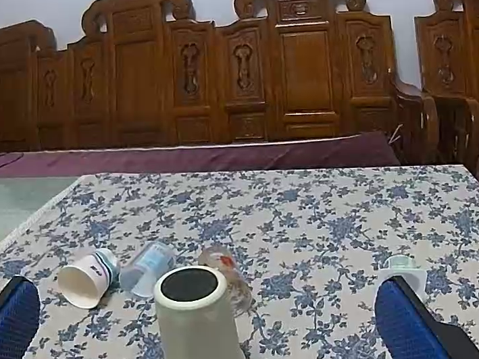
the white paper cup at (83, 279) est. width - 62 mm
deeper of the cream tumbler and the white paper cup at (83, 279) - The white paper cup
